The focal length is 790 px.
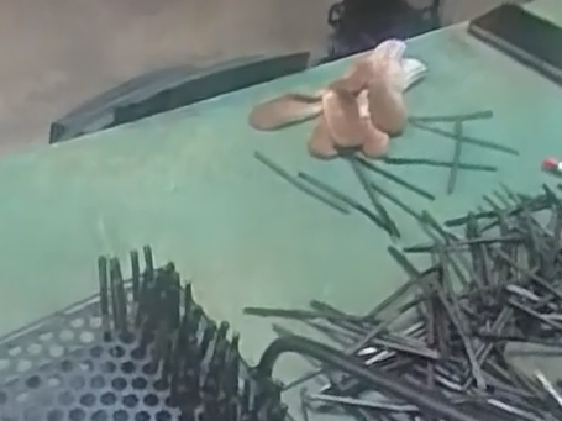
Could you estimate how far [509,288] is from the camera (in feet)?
1.816

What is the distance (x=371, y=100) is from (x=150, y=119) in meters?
0.195

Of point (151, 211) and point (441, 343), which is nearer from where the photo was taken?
point (441, 343)

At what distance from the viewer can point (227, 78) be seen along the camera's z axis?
70.8 centimetres

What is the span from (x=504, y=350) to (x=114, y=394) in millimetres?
271

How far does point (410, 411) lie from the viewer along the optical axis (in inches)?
19.17

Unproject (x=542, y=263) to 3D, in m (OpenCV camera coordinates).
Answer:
(0.197, 0.040, 0.587)

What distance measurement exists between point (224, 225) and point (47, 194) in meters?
0.138

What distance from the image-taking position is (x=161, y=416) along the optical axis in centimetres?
39.1

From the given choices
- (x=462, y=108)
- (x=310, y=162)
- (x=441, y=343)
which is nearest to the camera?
(x=441, y=343)

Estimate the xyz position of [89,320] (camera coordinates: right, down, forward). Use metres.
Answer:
(-0.104, 0.060, 0.431)

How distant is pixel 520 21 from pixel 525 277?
34.4cm

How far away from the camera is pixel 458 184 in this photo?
646 millimetres

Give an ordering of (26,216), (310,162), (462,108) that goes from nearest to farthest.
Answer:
(26,216)
(310,162)
(462,108)

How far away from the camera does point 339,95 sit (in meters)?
0.698

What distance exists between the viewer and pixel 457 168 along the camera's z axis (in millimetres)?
661

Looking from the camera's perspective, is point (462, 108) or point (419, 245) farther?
point (462, 108)

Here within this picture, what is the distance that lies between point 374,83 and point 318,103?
0.057m

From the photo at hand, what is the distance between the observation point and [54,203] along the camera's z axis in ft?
1.992

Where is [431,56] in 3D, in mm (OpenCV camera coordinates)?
(147, -151, 771)

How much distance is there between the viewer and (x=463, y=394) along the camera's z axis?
49.6 cm

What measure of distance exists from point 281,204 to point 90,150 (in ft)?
0.540

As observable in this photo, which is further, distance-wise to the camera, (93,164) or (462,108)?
(462,108)
